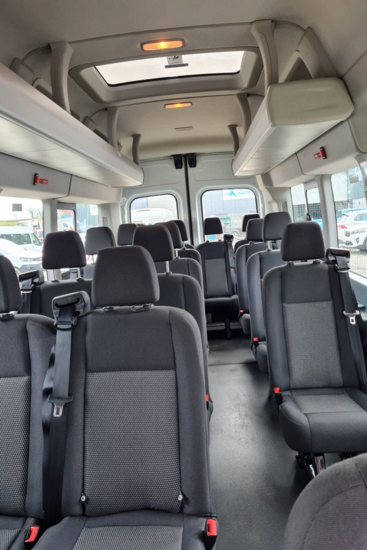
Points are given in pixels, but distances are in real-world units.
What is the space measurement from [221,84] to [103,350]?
4198mm

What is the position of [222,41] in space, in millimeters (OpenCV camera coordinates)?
(349, -2076, 3771)

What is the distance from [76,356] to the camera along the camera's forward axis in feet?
6.11

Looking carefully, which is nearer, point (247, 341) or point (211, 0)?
point (211, 0)

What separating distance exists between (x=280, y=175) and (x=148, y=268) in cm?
525

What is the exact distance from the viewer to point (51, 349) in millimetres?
1831

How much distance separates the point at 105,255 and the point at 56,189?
3351mm

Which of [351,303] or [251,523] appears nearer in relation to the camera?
[251,523]

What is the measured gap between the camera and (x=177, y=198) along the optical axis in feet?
32.0

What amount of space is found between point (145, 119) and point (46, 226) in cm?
225

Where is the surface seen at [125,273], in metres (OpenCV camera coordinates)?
(-0.28, -0.01, 2.01)

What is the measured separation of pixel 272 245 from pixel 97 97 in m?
3.02

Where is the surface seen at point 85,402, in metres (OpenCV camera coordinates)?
(-0.43, 0.56, 1.85)

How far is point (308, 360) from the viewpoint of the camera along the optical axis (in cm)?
306

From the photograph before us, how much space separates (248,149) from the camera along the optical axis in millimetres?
4812

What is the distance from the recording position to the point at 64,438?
68.0 inches

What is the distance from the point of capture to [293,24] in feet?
11.4

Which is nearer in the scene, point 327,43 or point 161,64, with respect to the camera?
point 327,43

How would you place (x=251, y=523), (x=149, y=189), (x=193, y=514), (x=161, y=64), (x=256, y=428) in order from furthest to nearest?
(x=149, y=189)
(x=161, y=64)
(x=256, y=428)
(x=251, y=523)
(x=193, y=514)

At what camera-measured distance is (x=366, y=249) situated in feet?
13.9

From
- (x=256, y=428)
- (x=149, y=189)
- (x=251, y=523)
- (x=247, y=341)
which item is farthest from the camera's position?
(x=149, y=189)

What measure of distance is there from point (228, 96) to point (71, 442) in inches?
196

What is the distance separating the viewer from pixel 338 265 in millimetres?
3094
